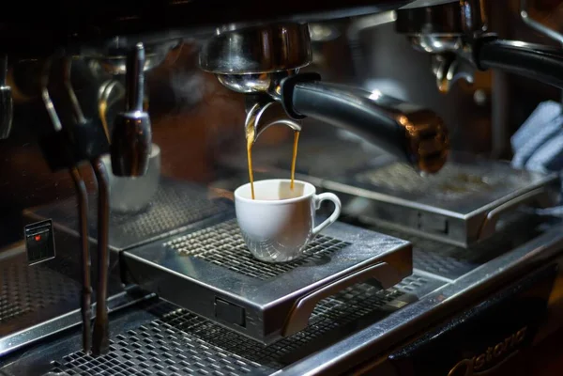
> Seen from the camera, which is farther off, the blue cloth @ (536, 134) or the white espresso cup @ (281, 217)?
blue cloth
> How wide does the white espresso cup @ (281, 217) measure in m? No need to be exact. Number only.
0.06
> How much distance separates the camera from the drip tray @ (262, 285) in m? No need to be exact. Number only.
0.88
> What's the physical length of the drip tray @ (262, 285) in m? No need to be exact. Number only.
0.21
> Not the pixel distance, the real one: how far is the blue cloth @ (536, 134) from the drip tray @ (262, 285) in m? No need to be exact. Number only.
0.47
